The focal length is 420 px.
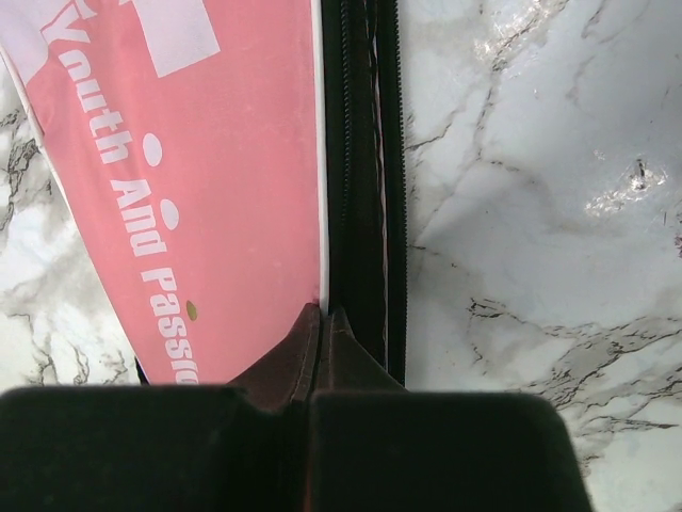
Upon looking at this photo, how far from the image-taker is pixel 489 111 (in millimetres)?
144

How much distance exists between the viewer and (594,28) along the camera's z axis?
5.09 inches

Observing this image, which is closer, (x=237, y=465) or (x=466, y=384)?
(x=237, y=465)

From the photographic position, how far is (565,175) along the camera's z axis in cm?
14.3

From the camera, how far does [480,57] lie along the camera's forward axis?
0.14m

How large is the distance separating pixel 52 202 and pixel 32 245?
0.03m

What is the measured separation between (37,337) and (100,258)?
0.281 ft

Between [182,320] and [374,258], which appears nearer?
[374,258]

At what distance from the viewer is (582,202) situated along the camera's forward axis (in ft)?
0.47

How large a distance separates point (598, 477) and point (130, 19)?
0.27 m

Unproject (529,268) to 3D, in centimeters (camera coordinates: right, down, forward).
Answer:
(6.9, 0.3, 15.5)

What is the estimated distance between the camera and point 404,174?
6.13 inches

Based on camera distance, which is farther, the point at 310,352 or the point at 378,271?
the point at 378,271

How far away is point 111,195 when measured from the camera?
0.627 ft

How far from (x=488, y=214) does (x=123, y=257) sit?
0.17m

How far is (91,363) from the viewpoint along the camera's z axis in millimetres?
237

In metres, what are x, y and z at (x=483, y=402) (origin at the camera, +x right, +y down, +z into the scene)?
(0.011, 0.011, 0.033)

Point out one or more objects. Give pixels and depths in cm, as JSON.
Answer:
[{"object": "pink panel", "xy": [214, 160], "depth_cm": 17.3}, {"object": "black zip strip", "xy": [362, 160], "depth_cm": 15.1}]
